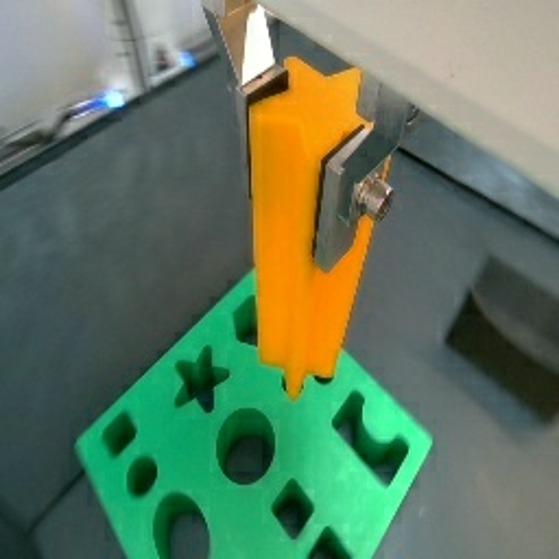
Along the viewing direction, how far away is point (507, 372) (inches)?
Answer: About 14.4 in.
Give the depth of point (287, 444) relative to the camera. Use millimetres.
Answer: Its depth is about 304 mm.
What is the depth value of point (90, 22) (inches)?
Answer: Depth: 28.7 in.
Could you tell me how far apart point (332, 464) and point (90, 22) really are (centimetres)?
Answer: My estimate is 82.1 cm.
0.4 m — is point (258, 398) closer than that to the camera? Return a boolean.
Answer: true
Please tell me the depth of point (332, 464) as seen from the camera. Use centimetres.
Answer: Its depth is about 29.5 cm.
